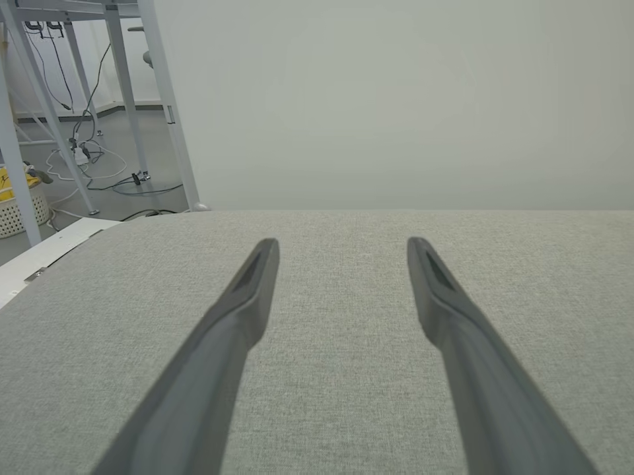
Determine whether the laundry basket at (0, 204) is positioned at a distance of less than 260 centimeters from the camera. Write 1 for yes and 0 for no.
1
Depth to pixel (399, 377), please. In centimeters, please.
22.2 centimeters, roughly.
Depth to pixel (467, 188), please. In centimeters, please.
The depth is 63.3 centimeters.
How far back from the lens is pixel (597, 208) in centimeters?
Maybe 62.1 centimeters.
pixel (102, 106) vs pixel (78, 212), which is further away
That would be pixel (102, 106).
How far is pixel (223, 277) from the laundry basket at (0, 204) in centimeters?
I'd say 132.9 centimeters.
